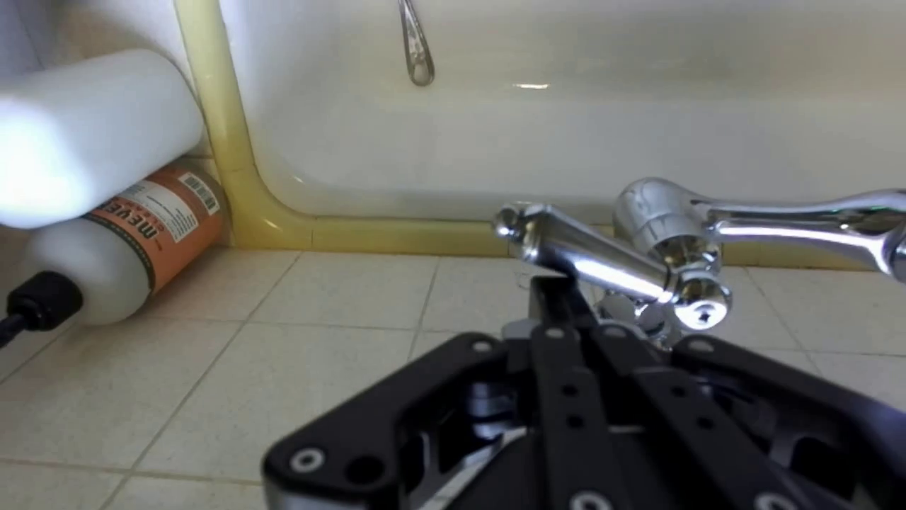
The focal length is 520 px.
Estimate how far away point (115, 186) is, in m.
0.289
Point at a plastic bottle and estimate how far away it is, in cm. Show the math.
Location: (99, 115)
Endpoints: (74, 64), (107, 197)
Apparent size = sqrt((107 - 74)^2 + (197 - 64)^2) = 137 px
Physical size ≈ 7.9 cm
Distance = focal length * physical size / apparent size = 520 * 7.9 / 137 = 30.0 cm
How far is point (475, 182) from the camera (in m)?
0.418
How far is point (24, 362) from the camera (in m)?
0.300
